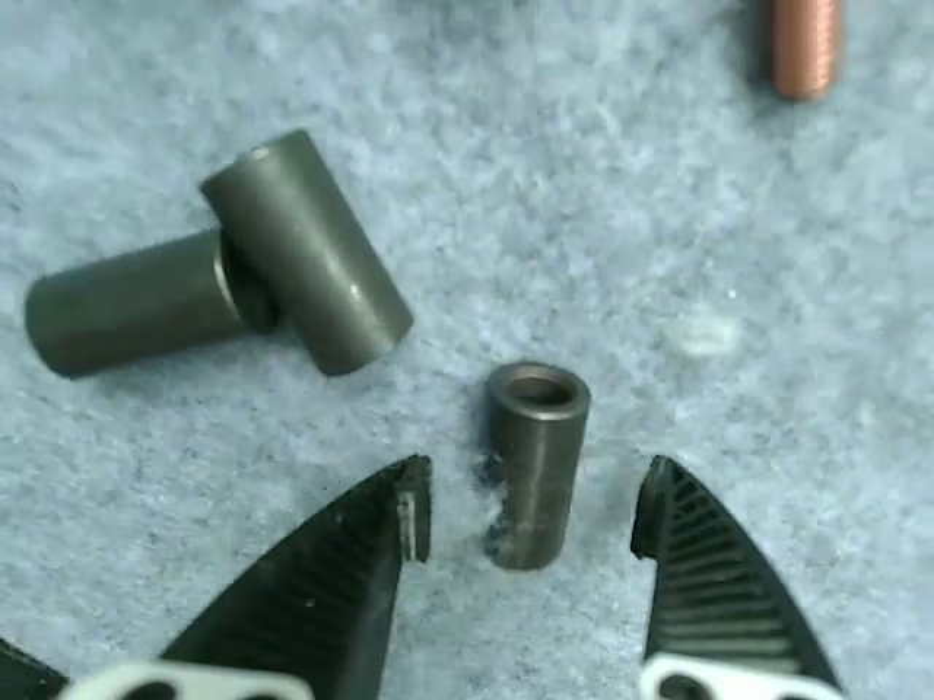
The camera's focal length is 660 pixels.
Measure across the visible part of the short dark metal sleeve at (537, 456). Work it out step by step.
True span ≈ 3.7 cm
Edge pixels: (537, 363), (537, 569)
Span in pixels = 569 - 363 = 206 px
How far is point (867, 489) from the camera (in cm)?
12.8
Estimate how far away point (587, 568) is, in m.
0.139
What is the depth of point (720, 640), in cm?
8.2
